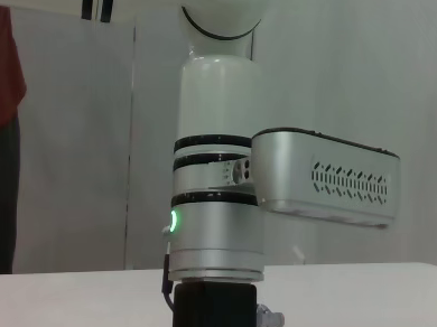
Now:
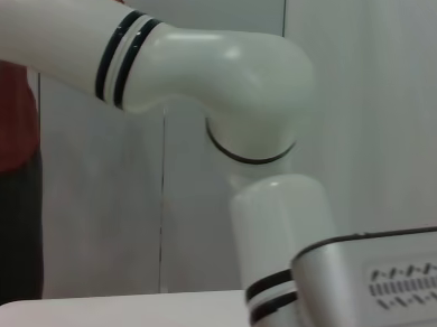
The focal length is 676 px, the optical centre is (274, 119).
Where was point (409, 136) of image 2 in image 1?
[377, 120]
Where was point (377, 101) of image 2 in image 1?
[346, 85]
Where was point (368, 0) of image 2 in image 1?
out of view
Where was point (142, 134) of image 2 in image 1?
[111, 111]
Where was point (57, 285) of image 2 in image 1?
[20, 260]
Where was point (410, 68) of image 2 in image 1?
[380, 53]
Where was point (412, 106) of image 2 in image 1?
[381, 92]
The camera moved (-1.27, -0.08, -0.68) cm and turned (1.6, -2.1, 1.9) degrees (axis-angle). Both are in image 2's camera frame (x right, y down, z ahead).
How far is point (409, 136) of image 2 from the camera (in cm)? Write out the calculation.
In image 1: (377, 120)
Lens distortion: small
With the camera's turn undone = (377, 120) rotated by (-1.6, 2.1, -1.9) degrees = (403, 135)
Disparity in x = 403 - 409 = -6 px, too small to triangulate
Estimated depth: about 129.7 cm
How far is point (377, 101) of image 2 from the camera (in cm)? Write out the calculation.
In image 1: (346, 85)
Lens distortion: small
With the camera's turn undone = (346, 85) rotated by (-1.6, 2.1, -1.9) degrees = (370, 101)
Disparity in x = 370 - 377 = -7 px, too small to triangulate
Estimated depth: about 142.7 cm
